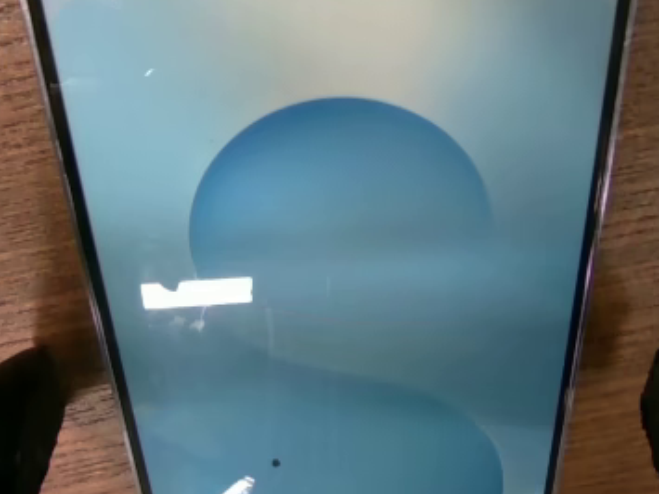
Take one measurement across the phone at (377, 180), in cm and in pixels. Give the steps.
True span ≈ 7.6 cm
Opposite edges: (65, 180), (606, 180)
Span in the image = 606 − 65 = 541 px
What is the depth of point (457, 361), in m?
0.098
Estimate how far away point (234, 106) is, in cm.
7.8
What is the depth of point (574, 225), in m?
0.091
